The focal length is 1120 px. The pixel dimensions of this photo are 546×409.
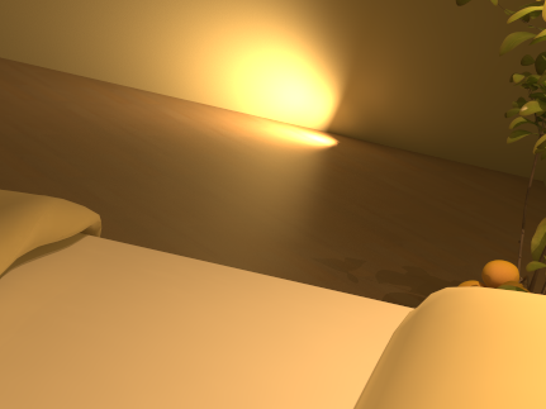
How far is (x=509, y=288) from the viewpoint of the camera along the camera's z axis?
1.67 metres

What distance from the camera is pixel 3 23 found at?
4.47 metres

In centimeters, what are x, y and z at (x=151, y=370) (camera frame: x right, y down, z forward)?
(-13, 18, 127)

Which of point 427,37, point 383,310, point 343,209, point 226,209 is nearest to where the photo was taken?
point 383,310

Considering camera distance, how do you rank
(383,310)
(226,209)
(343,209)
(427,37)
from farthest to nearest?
1. (427,37)
2. (343,209)
3. (226,209)
4. (383,310)

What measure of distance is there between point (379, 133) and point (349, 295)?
2847mm

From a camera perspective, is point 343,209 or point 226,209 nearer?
point 226,209

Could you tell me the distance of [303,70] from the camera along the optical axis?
14.4ft

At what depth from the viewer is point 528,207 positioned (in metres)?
3.96

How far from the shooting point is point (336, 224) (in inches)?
129

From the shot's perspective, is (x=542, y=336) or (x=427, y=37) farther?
(x=427, y=37)

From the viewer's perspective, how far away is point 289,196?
11.3ft

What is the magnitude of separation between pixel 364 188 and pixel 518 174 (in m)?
0.95

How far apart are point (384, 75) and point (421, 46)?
0.18 metres

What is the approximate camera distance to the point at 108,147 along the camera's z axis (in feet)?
11.7

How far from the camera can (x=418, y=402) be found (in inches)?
41.2

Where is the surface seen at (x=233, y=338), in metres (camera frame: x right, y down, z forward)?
(-0.05, 0.17, 1.40)

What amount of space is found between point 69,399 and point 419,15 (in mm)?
3338

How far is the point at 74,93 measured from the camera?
4.18 metres

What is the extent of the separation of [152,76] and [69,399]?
11.1ft

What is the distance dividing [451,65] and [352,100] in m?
0.41

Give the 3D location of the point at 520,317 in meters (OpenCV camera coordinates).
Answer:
(0.27, 0.12, 1.21)
